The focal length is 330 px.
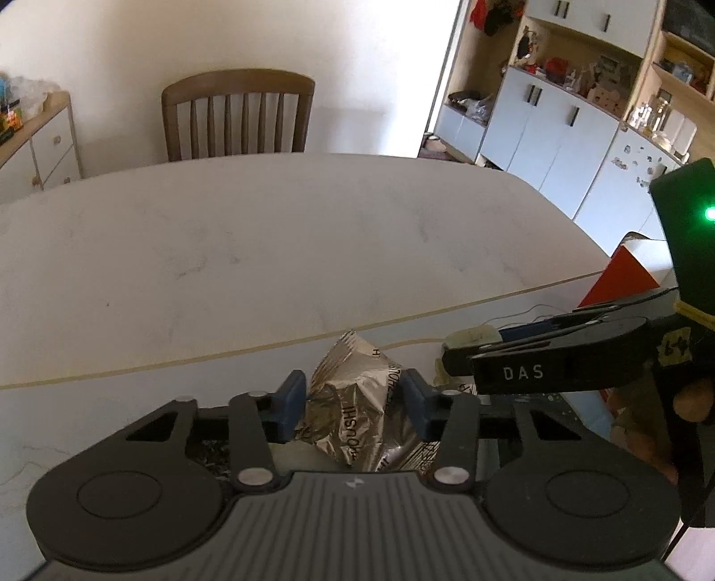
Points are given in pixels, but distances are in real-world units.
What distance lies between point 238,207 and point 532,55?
2.706m

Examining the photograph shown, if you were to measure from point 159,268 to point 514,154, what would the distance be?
2495mm

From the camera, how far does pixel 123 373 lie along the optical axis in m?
0.178

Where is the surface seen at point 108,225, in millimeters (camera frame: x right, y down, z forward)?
(-253, -74, 271)

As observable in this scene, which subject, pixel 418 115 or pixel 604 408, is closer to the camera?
pixel 604 408

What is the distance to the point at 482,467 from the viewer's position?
0.177 m

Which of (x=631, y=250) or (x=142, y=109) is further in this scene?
(x=142, y=109)

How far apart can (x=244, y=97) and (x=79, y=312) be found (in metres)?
0.890

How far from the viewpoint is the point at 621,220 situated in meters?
1.439

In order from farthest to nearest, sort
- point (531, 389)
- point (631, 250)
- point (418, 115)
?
point (418, 115) → point (631, 250) → point (531, 389)

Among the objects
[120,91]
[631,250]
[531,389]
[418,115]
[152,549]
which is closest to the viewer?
[152,549]

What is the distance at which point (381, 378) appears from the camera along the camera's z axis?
0.482ft

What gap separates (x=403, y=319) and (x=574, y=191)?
2.110 meters

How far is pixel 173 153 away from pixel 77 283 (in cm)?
77.8

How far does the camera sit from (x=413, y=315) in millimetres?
261

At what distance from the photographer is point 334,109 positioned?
1.035 m

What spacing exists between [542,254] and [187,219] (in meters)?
0.408

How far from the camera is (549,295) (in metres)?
0.316

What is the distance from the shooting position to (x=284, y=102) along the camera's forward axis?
34.90 inches

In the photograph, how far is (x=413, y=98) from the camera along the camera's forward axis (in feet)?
3.606

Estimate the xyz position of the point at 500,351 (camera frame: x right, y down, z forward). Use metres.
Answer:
(0.069, 0.026, 0.146)

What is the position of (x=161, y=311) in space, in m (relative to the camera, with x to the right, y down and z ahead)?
(-0.143, 0.011, 0.218)

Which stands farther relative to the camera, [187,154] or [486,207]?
[187,154]
